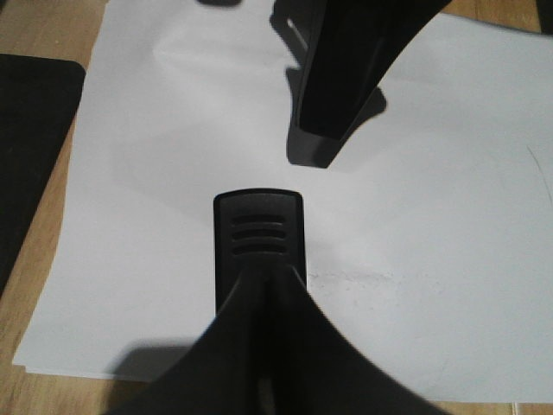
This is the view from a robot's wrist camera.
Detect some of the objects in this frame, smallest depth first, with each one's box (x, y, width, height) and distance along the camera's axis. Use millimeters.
1. black plastic part: [213, 188, 93, 122], 143 mm
2. black plastic part: [288, 0, 162, 167], 173 mm
3. white paper sheet: [14, 0, 539, 402], 225 mm
4. black plastic part: [0, 54, 85, 239], 270 mm

